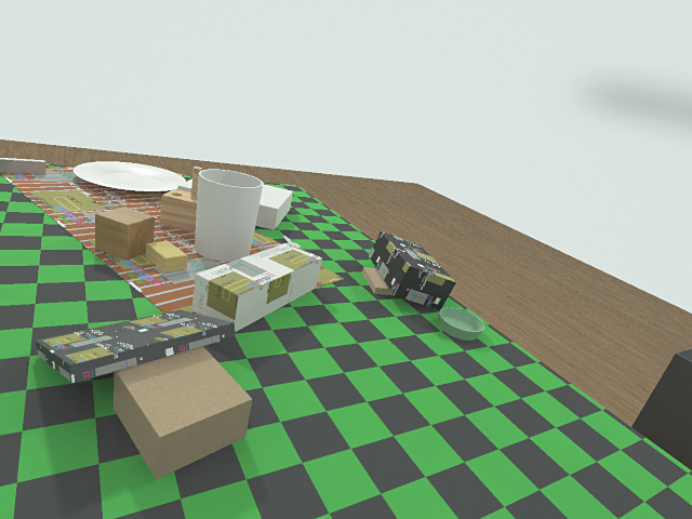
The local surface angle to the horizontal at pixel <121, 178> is 0 deg.
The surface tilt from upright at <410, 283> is 0 deg.
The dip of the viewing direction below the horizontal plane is 21 deg.
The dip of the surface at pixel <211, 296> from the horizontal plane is 90 deg.
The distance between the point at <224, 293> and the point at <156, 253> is 15.7 cm.
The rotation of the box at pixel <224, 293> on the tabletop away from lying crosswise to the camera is 61 deg.
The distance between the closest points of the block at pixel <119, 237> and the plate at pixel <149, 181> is 18.5 cm.
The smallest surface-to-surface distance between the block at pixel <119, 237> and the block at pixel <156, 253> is 0.9 cm.
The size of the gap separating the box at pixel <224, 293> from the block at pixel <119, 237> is 13.8 cm.
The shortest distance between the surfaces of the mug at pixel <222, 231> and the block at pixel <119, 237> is 5.4 cm.
